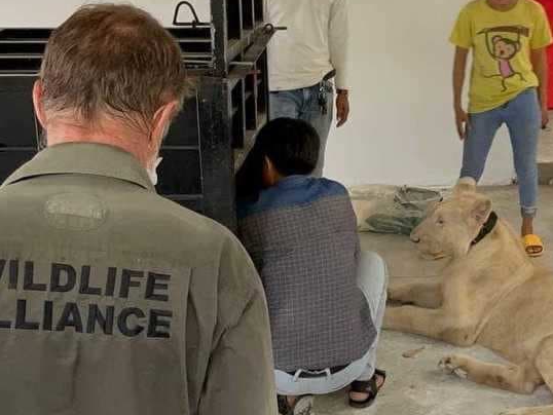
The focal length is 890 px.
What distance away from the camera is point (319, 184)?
286 centimetres

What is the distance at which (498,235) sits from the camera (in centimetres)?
369

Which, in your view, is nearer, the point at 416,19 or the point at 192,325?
the point at 192,325

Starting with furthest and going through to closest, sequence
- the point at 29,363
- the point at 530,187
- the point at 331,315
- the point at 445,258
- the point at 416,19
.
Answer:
the point at 416,19 → the point at 530,187 → the point at 445,258 → the point at 331,315 → the point at 29,363

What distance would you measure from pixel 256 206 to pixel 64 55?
1.52 metres

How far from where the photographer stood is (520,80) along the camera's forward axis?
4285 millimetres

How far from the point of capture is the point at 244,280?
50.8 inches

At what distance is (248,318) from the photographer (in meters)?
1.30

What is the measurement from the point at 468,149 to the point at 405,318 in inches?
44.7

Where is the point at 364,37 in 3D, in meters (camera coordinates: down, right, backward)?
(-1.04, 0.54, -5.38)

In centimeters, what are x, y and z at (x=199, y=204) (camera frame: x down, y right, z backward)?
(-1, -21, -241)

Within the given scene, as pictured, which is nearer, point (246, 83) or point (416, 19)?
point (246, 83)

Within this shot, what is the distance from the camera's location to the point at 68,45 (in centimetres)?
132

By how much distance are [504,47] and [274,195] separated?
201 centimetres

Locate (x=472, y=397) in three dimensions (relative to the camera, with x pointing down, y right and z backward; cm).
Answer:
(71, 73, -330)

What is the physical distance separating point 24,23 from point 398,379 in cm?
316

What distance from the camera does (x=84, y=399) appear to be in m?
1.26

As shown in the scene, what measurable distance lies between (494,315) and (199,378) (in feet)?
8.39

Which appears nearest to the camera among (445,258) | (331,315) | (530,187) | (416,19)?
(331,315)

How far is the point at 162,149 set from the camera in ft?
7.88

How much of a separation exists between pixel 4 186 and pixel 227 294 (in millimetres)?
362

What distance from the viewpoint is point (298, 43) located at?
13.2ft

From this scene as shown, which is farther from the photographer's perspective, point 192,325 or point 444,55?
point 444,55
